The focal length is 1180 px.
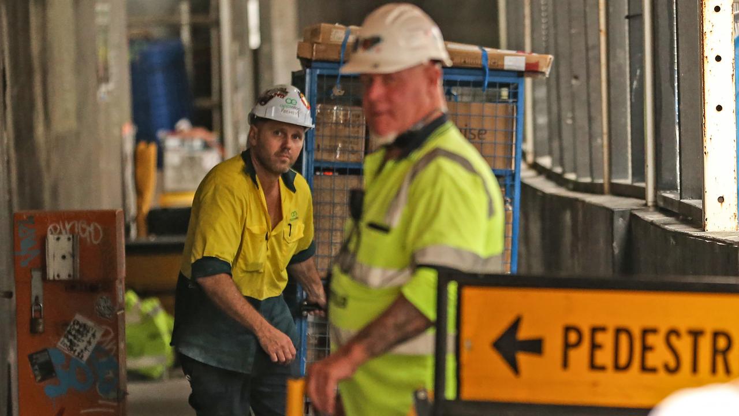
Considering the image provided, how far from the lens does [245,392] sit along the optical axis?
561 cm

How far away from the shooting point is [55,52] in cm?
1207

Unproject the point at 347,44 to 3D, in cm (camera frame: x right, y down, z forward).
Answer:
(-11, -86, 623)

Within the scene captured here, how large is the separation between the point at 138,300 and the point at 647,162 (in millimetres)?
4903

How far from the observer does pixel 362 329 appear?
11.6 ft

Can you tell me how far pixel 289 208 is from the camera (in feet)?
18.8

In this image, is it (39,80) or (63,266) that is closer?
(63,266)

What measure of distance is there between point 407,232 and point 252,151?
2.29m

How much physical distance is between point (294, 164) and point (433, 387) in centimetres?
347

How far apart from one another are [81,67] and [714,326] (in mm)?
11558

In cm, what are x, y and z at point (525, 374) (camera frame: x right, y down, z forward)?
(45, 48, 338)

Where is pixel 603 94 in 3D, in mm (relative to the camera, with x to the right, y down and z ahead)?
(1904, -925, 9609)

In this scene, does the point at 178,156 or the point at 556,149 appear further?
the point at 178,156

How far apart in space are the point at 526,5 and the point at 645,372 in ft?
42.5

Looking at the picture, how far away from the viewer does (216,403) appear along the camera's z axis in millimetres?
5445

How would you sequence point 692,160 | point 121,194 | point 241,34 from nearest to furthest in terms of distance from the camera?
point 692,160
point 121,194
point 241,34

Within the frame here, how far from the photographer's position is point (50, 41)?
11797 millimetres

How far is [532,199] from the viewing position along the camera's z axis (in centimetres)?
1284

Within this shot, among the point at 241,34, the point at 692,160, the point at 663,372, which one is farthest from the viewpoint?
the point at 241,34

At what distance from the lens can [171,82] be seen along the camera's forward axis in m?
39.9

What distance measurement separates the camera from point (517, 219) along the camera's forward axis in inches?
249

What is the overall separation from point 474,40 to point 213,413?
1768cm

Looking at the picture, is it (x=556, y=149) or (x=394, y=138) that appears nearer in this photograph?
(x=394, y=138)
